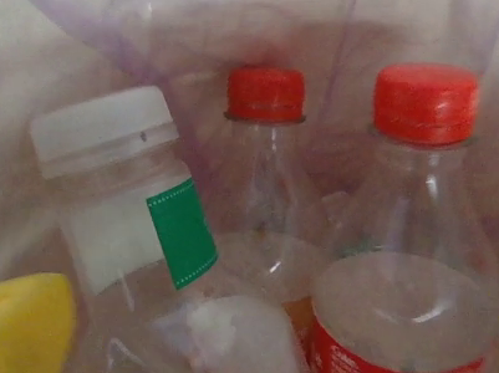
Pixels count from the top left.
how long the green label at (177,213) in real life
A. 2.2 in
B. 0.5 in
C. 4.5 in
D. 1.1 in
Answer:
D. 1.1 in
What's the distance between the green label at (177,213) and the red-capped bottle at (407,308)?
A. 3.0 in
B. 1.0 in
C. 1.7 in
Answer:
A. 3.0 in
